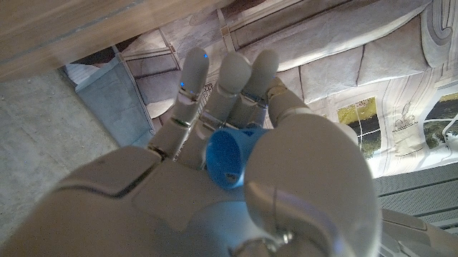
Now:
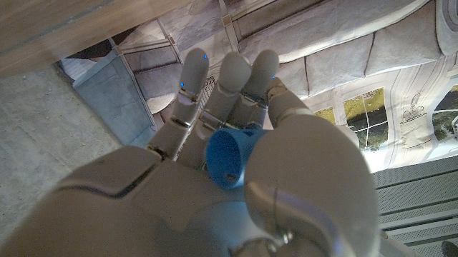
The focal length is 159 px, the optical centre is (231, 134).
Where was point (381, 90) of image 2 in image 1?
[373, 99]
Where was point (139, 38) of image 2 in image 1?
[141, 46]
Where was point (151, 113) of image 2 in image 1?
[150, 118]
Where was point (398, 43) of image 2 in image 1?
[387, 56]
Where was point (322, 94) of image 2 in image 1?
[316, 102]
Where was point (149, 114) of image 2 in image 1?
[148, 119]
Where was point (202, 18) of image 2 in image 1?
[202, 29]
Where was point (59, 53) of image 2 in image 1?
[64, 59]
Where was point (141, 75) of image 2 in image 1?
[142, 81]
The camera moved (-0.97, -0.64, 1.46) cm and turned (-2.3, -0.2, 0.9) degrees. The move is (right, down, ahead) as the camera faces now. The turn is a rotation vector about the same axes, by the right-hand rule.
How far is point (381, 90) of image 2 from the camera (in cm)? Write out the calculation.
Same point in image 1: (373, 99)
Lens distortion: small
With the camera's turn undone = (373, 99) rotated by (2.3, 0.2, -0.9) degrees = (375, 90)
Disparity in x = 375 - 381 = -6 px, too small to triangulate
Depth ≈ 57.9 cm
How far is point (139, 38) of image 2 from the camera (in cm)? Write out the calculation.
Same point in image 1: (141, 46)
Lens distortion: small, but non-square pixels can throw off triangulation
Depth ≈ 49.0 cm
